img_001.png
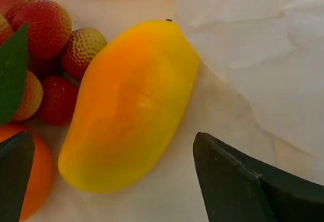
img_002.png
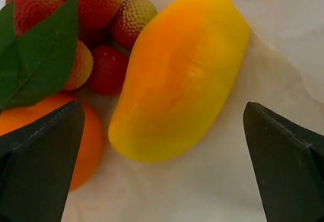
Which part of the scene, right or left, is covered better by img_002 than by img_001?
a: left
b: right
a
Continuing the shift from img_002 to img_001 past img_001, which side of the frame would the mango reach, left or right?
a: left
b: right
a
